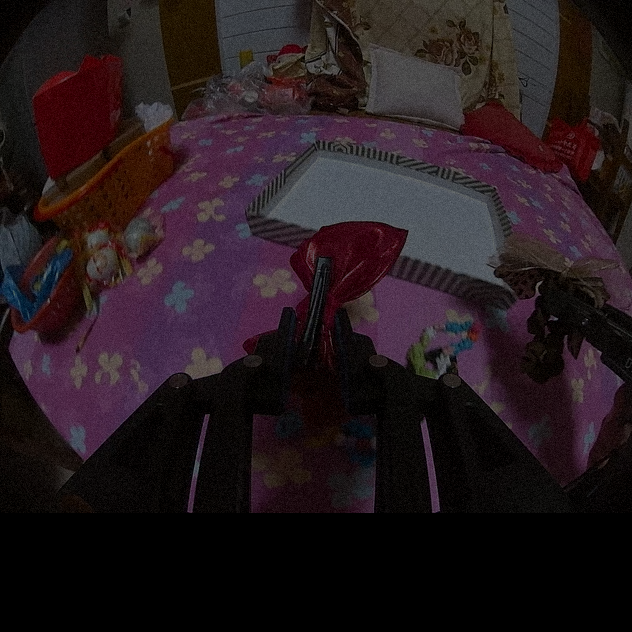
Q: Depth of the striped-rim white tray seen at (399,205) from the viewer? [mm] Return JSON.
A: {"estimate_mm": 327}
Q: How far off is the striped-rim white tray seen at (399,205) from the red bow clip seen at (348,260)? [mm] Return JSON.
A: {"estimate_mm": 242}
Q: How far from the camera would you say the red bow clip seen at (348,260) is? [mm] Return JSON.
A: {"estimate_mm": 124}
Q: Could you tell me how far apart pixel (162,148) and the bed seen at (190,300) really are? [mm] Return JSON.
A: {"estimate_mm": 327}
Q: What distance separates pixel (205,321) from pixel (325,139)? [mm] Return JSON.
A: {"estimate_mm": 450}
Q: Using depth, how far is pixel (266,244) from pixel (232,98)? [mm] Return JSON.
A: {"estimate_mm": 686}
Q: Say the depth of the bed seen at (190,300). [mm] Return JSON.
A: {"estimate_mm": 235}
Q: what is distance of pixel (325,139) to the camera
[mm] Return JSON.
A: {"estimate_mm": 498}
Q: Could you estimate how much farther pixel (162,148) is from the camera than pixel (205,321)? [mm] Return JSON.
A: {"estimate_mm": 147}
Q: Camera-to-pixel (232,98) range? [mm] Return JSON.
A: {"estimate_mm": 668}
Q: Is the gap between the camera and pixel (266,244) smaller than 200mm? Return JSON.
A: {"estimate": false}
